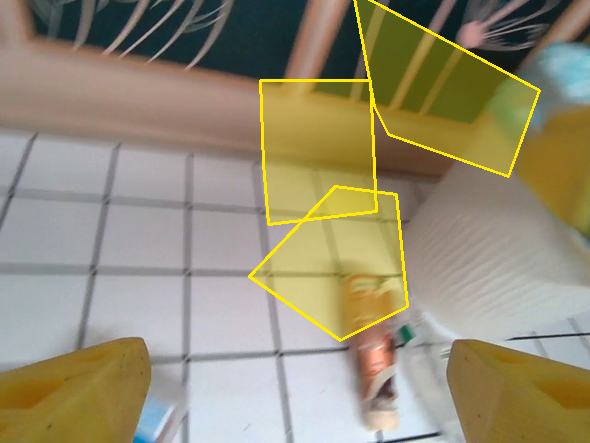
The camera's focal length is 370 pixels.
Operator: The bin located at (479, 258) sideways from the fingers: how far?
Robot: 0.216 m to the right
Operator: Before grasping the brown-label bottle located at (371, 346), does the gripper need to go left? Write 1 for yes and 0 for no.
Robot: 0
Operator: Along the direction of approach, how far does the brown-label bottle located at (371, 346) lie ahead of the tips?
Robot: 0.224 m
